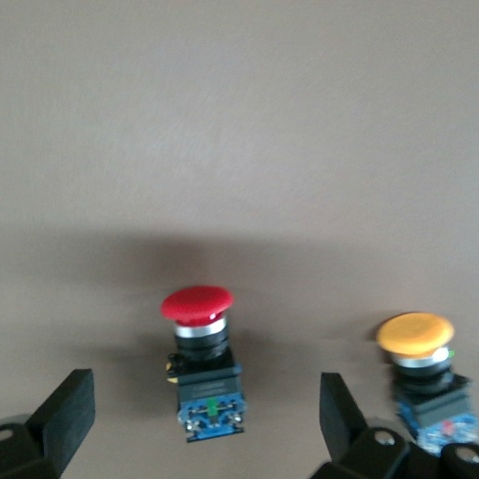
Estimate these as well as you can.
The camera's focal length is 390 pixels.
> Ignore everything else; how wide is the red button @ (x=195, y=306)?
Maybe 0.037 metres.
